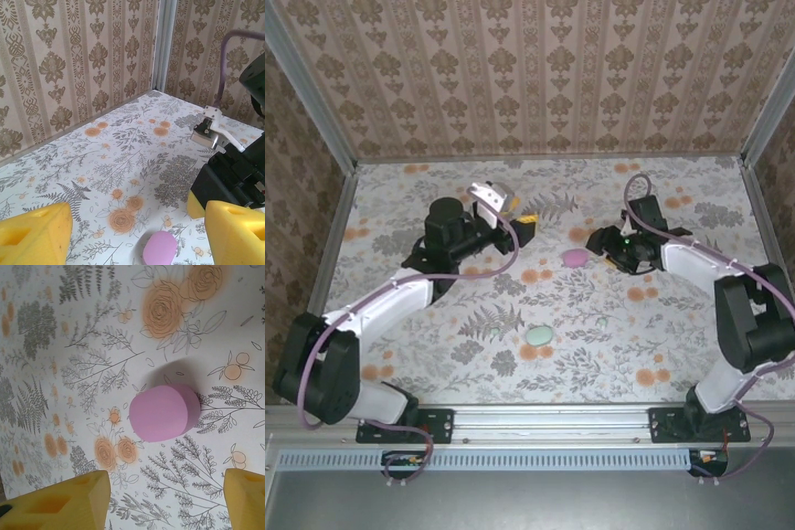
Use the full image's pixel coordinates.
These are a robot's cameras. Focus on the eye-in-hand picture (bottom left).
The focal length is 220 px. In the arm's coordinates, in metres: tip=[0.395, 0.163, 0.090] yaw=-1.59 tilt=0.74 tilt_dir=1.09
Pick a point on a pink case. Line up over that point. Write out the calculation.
Pink case: at (164, 412)
Spot straight below the gripper: (234, 435)
Error right in the image ≈ -0.041 m
Error up in the image ≈ 0.016 m
Image right, in the arm's axes = (cos(yaw), sin(yaw)) = (cos(-1.59), sin(-1.59)) = (-0.019, -1.000)
Image up, in the arm's axes = (-sin(yaw), cos(yaw)) = (1.000, -0.019)
Move = error right * image right + error up * image up = -0.041 * (-0.019, -1.000) + 0.016 * (1.000, -0.019) = (0.017, 0.041) m
Goal = tip + move = (0.395, 0.163) + (0.017, 0.041) = (0.412, 0.204) m
Distance to move = sqrt(0.017^2 + 0.041^2) = 0.044 m
Lined up before the move (within 0.02 m)? 0.044 >= 0.02, so no
